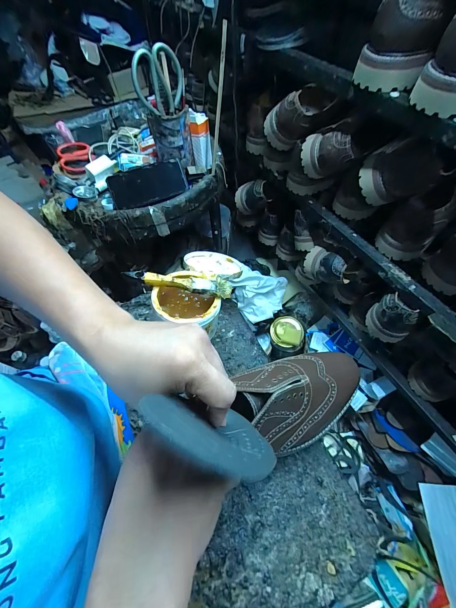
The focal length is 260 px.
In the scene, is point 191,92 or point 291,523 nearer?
point 291,523

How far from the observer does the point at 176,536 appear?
0.534 ft

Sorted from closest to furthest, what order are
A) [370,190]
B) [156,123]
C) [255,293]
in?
1. [370,190]
2. [156,123]
3. [255,293]

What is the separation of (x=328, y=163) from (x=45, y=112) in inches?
45.35

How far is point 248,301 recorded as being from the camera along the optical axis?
83.8cm

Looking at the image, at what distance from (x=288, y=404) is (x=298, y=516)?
0.469 feet

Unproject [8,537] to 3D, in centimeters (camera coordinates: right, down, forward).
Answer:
(-13.6, 14.4, 16.0)

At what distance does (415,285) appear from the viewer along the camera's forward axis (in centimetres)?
45.4

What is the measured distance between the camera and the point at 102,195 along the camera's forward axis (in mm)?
591

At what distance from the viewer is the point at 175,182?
560mm

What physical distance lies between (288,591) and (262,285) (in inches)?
25.33

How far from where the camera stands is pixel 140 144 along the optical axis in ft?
2.14

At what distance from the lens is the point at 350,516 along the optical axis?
308 mm

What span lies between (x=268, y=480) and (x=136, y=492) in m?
0.20

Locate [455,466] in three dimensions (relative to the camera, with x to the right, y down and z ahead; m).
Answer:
(0.496, 0.354, 0.564)

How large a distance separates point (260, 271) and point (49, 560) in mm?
764

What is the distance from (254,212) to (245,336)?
1.536 ft

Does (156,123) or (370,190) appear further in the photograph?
(156,123)

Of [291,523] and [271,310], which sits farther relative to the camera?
[271,310]

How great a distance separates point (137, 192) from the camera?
0.55 metres

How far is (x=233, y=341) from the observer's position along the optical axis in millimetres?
448

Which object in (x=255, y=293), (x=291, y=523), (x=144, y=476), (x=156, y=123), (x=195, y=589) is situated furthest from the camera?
(x=255, y=293)

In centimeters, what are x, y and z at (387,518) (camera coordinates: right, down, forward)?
(38.9, 52.3, 63.2)
